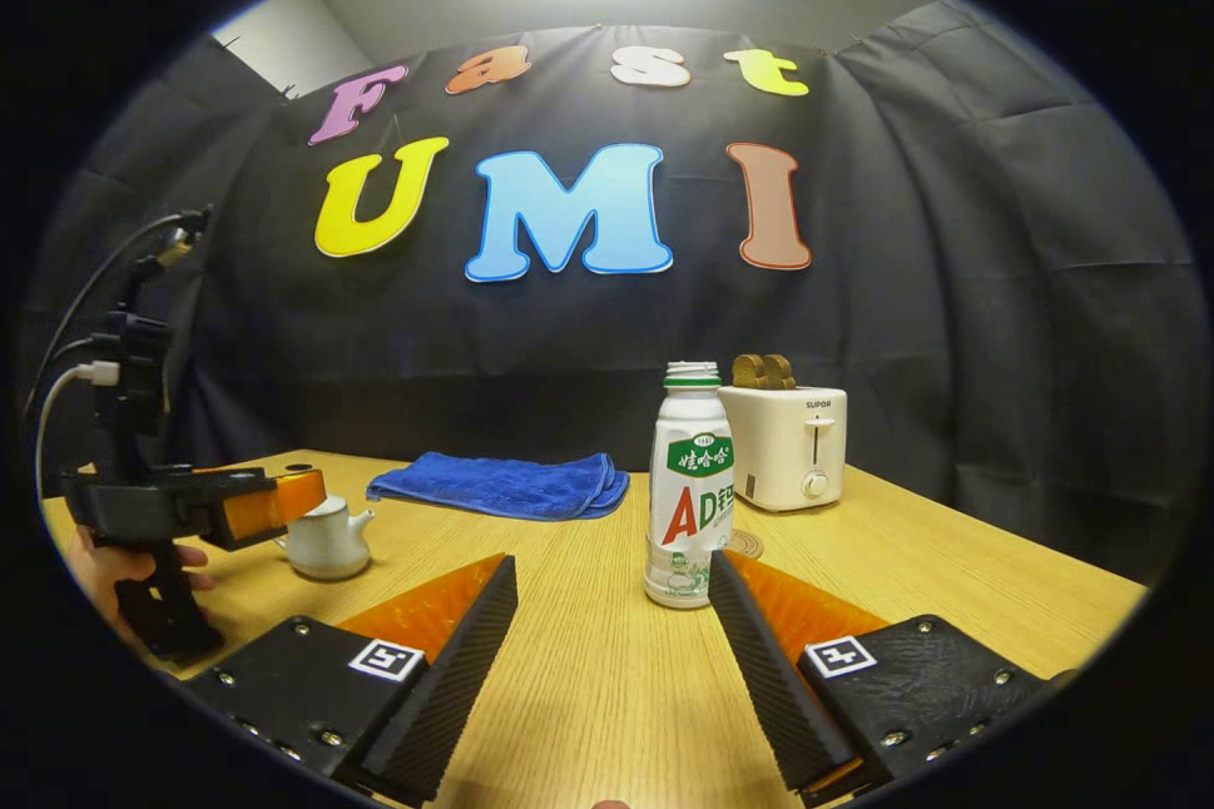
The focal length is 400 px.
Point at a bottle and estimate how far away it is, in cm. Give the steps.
Position in the image: (690, 492)
Edges: (650, 482), (733, 488)
Apparent span = √((733 − 650)² + (488 − 482)²) = 83 px
Real span ≈ 5.6 cm
Distance = focal length × real span / apparent span = 400 × 5.6 / 83 = 27.0 cm
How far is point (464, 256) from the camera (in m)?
0.635
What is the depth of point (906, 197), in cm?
56.4
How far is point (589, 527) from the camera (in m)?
0.427
